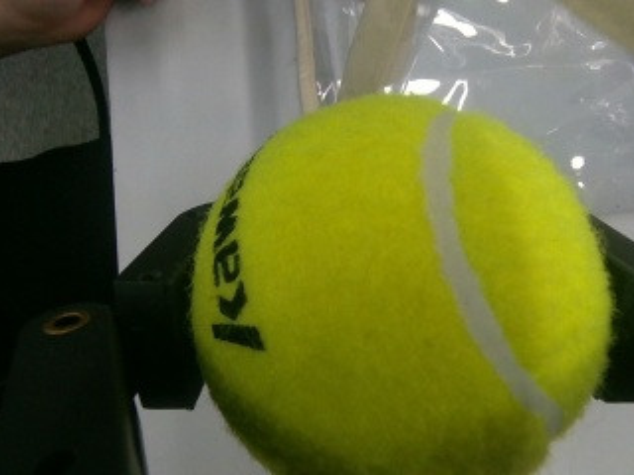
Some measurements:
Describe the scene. A fuzzy yellow-green ball with a pale curved seam and black lettering is held between black gripper jaws. Behind it are a white surface and some shiny clear plastic. Part of a person's hand shows at the top left.
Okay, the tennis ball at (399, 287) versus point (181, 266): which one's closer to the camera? tennis ball at (399, 287)
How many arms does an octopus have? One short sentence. An octopus has eight arms.
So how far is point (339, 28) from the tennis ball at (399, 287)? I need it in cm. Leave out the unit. 28.0
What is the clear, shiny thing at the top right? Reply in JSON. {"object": "clear plastic"}
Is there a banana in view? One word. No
